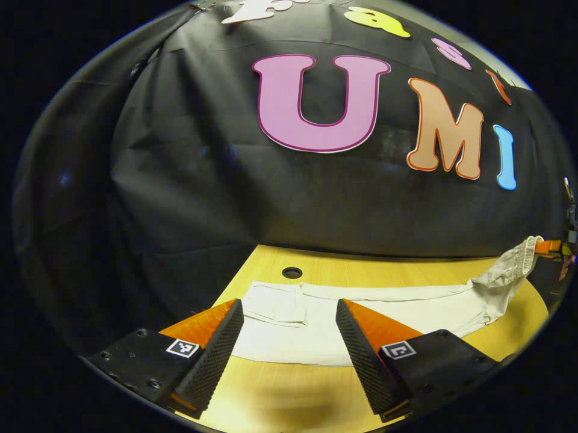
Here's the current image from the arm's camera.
[INFO] the surface at (447, 296) depth (centimeters): 32.5
[INFO] d(the surface at (267, 300), the surface at (295, 321)) (centimeters): 8.4
[INFO] further back: the surface at (295, 321) or the surface at (267, 300): surface at (267, 300)
[INFO] the surface at (237, 151) observed depth (centimeters): 43.2
[INFO] depth to the surface at (438, 202) (centimeters): 40.0
[INFO] distance from camera to the surface at (205, 114) (centimeters): 38.7
[INFO] the surface at (282, 179) z distance from camera (centimeters): 45.2
